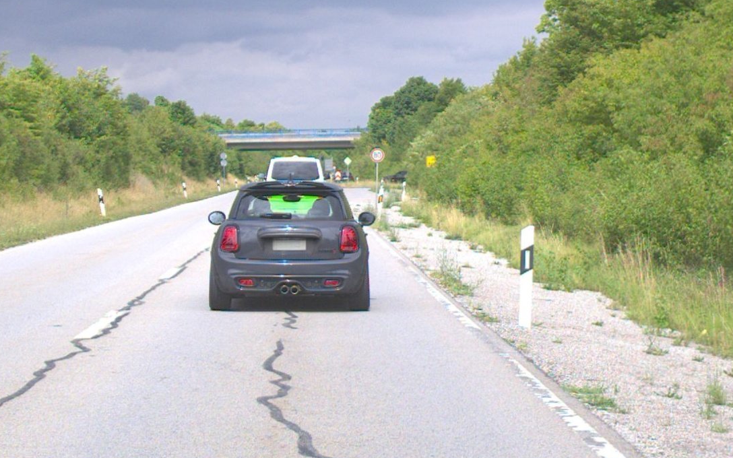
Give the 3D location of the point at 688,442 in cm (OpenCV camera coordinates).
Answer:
(185, 122, 1331)

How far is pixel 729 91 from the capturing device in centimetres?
4324

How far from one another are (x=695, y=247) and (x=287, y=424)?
65.1 ft

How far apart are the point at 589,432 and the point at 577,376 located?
433 centimetres

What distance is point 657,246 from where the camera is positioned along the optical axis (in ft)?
109

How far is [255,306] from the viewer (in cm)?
2558

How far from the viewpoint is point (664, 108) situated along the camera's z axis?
4419cm

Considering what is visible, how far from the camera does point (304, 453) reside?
12507mm

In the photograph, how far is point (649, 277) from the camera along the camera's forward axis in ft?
107

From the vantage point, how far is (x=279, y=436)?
13.3 meters

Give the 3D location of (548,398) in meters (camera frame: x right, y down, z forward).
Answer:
(1.21, 1.13, 15.49)

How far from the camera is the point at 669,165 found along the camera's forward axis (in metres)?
38.5

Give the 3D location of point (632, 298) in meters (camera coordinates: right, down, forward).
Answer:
(3.52, 0.91, 30.61)

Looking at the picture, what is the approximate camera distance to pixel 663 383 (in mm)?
18050

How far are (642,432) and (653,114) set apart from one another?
30561mm

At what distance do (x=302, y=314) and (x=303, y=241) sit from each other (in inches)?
33.5
